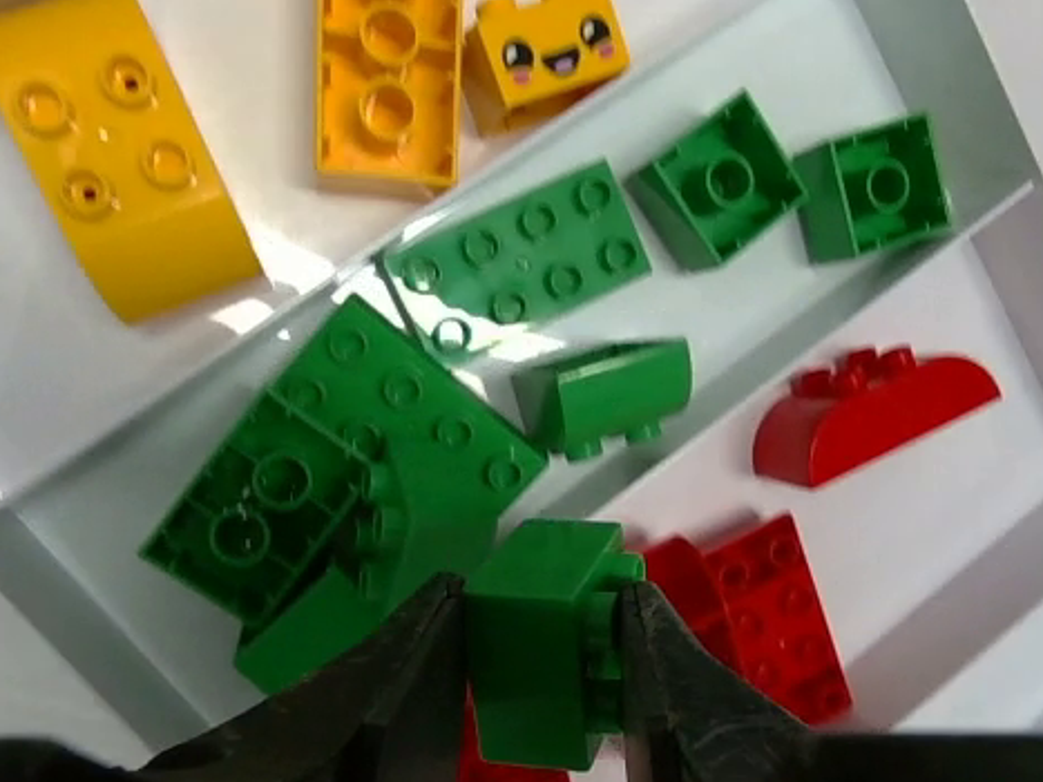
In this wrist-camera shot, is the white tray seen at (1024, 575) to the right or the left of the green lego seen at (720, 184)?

Right

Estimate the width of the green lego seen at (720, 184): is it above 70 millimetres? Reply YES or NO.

NO

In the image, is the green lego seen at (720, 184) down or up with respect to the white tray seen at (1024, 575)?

Up

